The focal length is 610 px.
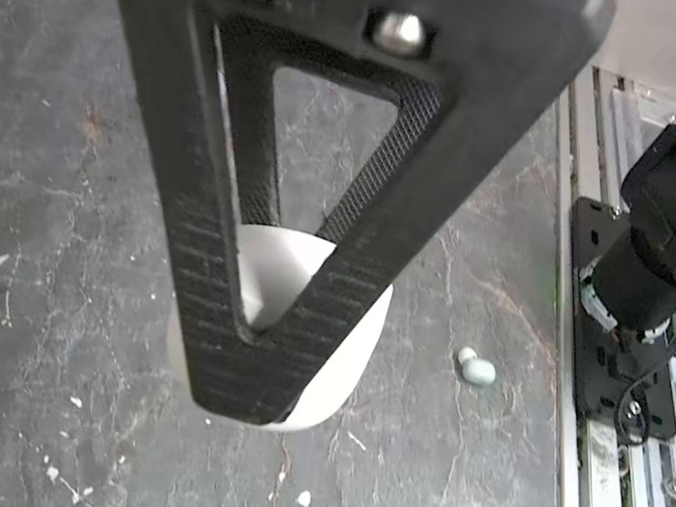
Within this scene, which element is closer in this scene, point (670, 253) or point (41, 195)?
point (670, 253)

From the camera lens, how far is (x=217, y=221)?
92mm

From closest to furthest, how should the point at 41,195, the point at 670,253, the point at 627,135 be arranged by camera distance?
the point at 670,253
the point at 41,195
the point at 627,135

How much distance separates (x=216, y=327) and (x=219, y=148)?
2.7 cm

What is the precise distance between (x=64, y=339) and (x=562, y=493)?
312 mm

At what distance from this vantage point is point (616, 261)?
0.43 m

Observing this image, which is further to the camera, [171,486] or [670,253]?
[670,253]

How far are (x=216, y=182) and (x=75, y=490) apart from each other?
279mm

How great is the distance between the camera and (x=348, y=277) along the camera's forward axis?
3.71 inches

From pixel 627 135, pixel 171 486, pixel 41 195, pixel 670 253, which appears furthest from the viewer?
pixel 627 135

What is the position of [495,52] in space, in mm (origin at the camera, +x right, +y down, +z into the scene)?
(20, -24, 78)

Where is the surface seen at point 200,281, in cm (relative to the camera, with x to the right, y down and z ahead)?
(-2.1, 0.4, 9.5)

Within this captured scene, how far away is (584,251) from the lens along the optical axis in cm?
49.2

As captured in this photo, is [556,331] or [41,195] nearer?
[41,195]

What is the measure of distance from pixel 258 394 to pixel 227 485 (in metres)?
0.25

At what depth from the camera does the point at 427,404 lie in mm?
387

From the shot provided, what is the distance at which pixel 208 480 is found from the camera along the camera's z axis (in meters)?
0.33

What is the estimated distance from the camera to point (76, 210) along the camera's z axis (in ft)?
1.35

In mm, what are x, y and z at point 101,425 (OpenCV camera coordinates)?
(-128, 87, 334)

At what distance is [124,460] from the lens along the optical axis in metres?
0.33

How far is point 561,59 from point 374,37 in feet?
0.08

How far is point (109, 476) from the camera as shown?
319 mm

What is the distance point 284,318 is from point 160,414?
274 millimetres
